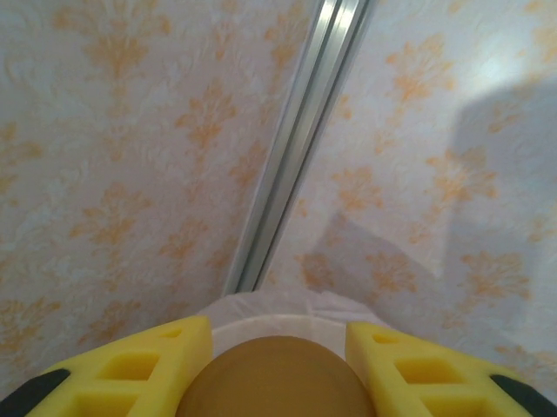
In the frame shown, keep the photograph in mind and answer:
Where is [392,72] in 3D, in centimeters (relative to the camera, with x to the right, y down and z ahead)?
(10.0, -11.6, 28.8)

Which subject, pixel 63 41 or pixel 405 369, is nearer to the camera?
pixel 405 369

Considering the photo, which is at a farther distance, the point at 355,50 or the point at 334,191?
the point at 334,191

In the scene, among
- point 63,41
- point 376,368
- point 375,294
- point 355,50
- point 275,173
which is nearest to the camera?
point 376,368

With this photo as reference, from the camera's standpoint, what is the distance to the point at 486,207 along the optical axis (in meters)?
0.28

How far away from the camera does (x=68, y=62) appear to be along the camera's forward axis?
0.15 m

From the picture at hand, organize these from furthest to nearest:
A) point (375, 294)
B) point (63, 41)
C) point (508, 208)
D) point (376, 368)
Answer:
point (375, 294)
point (508, 208)
point (63, 41)
point (376, 368)

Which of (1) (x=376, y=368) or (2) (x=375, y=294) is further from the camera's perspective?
(2) (x=375, y=294)

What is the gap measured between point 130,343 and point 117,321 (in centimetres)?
26.4

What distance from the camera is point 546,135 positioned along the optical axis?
0.798 feet

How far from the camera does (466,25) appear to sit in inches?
9.77

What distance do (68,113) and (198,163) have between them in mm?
113

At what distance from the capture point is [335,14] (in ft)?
0.89

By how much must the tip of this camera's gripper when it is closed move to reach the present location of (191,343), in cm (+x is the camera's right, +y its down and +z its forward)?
(-1.9, -0.5, -1.8)

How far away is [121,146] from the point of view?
0.655 ft

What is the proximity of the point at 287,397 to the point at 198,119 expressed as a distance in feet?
0.68

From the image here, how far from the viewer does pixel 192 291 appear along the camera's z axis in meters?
0.39

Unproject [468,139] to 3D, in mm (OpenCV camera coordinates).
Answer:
(156, -56, 272)

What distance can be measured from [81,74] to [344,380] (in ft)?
0.55

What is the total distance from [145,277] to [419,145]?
10.45 inches

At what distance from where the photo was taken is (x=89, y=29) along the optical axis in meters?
0.15

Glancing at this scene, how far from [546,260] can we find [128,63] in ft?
1.07

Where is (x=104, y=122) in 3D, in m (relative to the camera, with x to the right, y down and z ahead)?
(-0.091, -0.047, 0.181)

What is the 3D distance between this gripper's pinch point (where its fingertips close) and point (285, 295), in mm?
171

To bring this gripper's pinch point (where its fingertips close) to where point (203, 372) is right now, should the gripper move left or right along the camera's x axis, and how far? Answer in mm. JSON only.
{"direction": "left", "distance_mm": 17}

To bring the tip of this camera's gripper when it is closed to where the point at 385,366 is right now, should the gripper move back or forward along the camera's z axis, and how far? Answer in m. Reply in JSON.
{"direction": "back", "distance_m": 0.028}

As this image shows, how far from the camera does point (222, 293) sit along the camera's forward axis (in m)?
0.47
